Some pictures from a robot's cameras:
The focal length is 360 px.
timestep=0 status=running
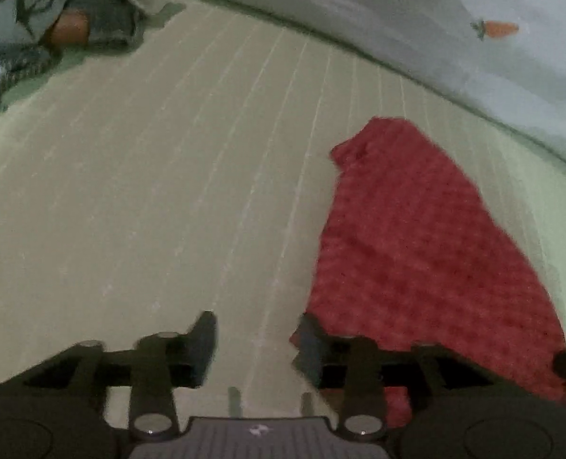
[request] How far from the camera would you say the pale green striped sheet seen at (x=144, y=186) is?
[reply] 28.7 cm
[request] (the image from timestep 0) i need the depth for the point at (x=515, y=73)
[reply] 44.8 cm
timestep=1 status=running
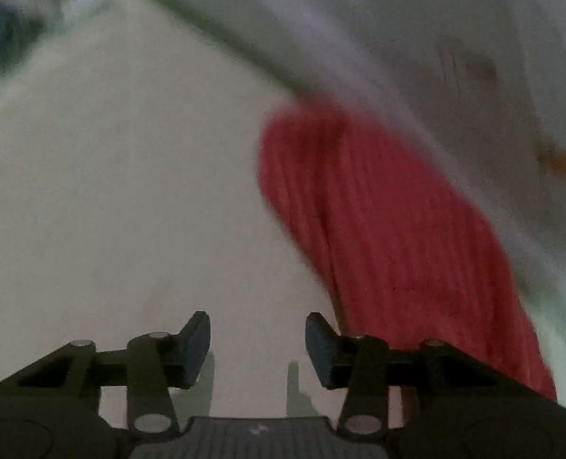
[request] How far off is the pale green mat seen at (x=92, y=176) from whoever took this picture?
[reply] 20.4 cm
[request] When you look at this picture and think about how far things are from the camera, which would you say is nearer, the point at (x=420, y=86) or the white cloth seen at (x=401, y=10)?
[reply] the white cloth seen at (x=401, y=10)
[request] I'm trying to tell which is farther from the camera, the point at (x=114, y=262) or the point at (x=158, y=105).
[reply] the point at (x=158, y=105)
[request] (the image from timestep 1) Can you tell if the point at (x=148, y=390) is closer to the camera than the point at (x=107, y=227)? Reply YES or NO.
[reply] YES
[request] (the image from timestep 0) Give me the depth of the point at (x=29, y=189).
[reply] 25.4 cm
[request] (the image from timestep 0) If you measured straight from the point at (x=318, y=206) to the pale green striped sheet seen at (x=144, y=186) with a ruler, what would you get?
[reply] 15.4 cm
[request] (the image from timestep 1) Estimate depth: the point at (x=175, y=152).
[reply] 23.9 cm
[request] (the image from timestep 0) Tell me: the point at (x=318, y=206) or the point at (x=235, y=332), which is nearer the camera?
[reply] the point at (x=235, y=332)
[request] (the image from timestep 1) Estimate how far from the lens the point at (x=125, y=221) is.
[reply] 20.2 cm
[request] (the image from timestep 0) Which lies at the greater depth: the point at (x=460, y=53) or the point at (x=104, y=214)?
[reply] the point at (x=460, y=53)
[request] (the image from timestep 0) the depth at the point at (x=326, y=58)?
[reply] 46.5 cm
